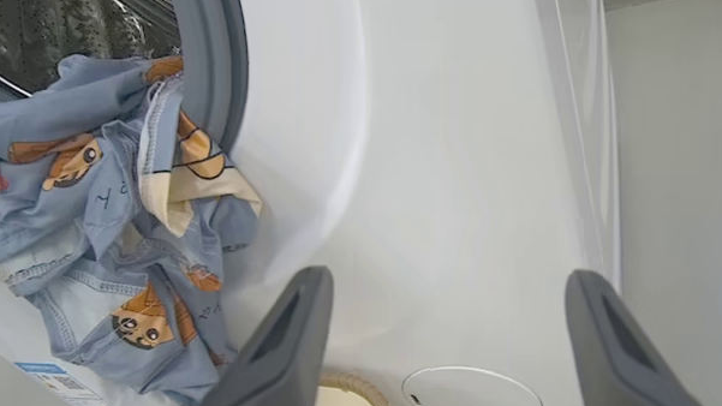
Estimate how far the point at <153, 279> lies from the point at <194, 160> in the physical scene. 0.087 m
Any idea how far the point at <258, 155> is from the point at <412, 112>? 0.109 m
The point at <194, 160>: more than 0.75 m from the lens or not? no
